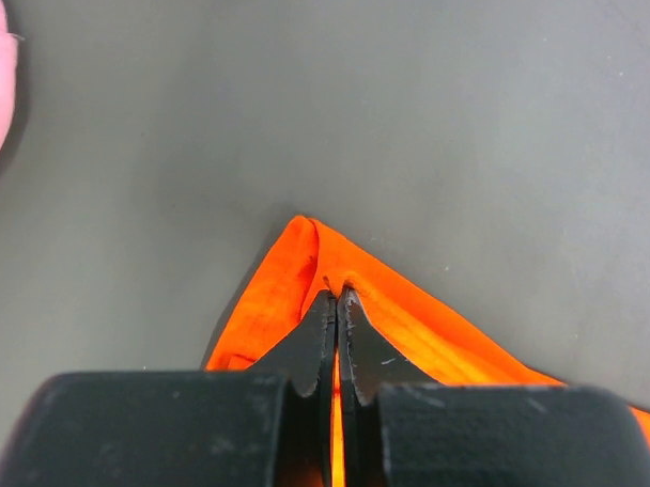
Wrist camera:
Q1. How much greater is the camera distance to the spot at (572, 278) than to the spot at (432, 34)?
A1. Close to 4.7 cm.

Q2. Is it the case that the spot at (567, 232) lies farther from the camera than the spot at (446, 30)? (yes/no)
A2. yes

Q3. What's the straight distance from the spot at (446, 30) over to the spot at (203, 276)?
A3. Roughly 19.3 cm.

Q4. Compare the depth of the spot at (203, 276) and the spot at (138, 388). Which is farther?
A4. That would be the spot at (203, 276).

Q5. What's the camera depth reading for the spot at (436, 169)?
A5. About 24.6 cm from the camera.

